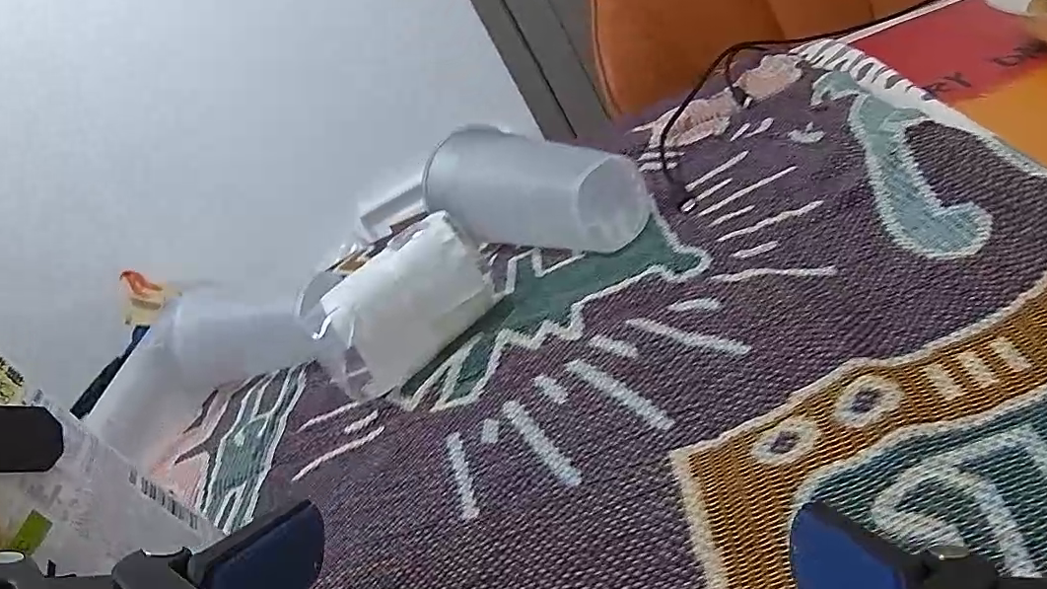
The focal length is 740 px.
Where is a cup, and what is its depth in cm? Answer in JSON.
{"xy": [510, 187], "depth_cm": 42.1}
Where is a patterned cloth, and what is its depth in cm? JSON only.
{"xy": [887, 322], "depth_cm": 23.6}
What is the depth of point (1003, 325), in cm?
20.3
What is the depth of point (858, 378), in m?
0.212
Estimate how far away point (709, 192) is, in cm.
40.2
